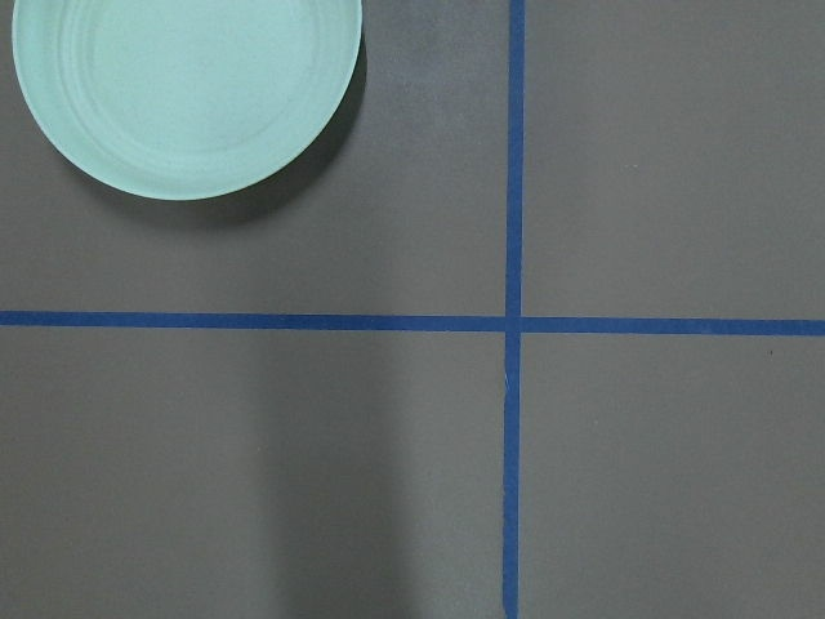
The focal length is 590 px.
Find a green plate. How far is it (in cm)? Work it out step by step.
Location: (175, 99)
Edge pixels: (26, 99), (340, 99)
Size in pixels = 340 - 26 = 314 px
Physical size ≈ 20.4 cm
Distance from the camera = focal length * physical size / size in pixels = 590 * 20.4 / 314 = 38.3 cm
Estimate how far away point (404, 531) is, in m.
0.392
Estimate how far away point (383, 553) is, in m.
0.393
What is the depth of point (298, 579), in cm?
39.5
